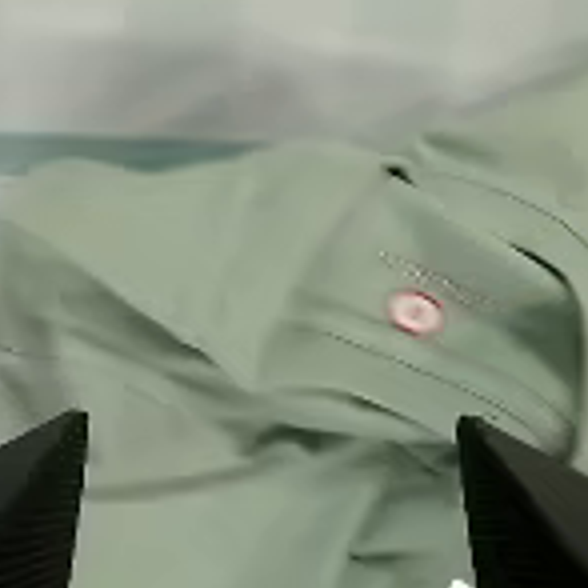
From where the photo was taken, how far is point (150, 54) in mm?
322

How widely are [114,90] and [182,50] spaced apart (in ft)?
0.088

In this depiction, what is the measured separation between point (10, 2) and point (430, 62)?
14.8 cm

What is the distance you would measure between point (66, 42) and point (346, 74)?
0.098 m

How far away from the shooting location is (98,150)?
32.2 centimetres

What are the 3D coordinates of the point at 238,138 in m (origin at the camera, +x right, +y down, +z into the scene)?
(-0.020, -0.054, 0.336)

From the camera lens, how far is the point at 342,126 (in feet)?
1.137

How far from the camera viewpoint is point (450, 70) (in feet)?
1.167

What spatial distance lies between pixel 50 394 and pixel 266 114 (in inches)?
4.76

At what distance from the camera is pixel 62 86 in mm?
315

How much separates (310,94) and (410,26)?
0.045m

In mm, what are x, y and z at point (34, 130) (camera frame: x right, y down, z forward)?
(-85, -54, 315)

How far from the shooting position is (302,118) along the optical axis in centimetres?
34.1

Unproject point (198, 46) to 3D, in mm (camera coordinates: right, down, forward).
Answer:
(-33, -84, 327)

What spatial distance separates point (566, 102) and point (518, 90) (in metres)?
0.019

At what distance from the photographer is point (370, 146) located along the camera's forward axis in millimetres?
351

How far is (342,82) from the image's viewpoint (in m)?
0.344

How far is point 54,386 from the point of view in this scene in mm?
311
